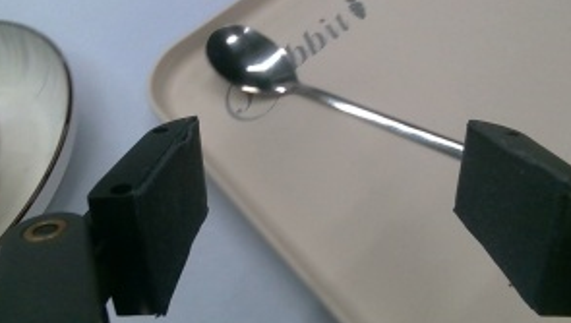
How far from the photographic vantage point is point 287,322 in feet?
0.53

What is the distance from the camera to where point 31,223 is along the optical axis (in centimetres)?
7.7

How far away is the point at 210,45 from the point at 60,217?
0.16 meters

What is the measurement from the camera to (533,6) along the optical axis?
0.22 meters

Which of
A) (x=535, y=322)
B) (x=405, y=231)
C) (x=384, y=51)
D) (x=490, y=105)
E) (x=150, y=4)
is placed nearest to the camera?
(x=535, y=322)

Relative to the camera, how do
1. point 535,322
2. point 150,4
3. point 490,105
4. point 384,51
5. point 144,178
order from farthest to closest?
point 150,4, point 384,51, point 490,105, point 535,322, point 144,178

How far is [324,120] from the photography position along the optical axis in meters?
0.20

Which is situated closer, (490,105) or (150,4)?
(490,105)

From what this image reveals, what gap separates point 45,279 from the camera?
6.3 cm

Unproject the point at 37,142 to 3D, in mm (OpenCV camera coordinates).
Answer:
(-130, -10, 226)

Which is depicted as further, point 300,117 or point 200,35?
point 200,35

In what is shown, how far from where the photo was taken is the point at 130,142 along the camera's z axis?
0.22 m

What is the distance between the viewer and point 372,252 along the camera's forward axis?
0.17 m

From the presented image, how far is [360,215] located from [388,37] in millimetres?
104

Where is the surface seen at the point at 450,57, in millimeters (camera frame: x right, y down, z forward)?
(84, -53, 210)

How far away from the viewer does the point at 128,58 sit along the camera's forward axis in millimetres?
257

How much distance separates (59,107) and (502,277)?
22.2cm

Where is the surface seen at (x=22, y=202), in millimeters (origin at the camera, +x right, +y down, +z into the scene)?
(-126, 19, 206)

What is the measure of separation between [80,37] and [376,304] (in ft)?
0.80

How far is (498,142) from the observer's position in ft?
0.30

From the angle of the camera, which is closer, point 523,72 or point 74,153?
point 523,72

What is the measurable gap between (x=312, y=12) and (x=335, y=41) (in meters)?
0.03
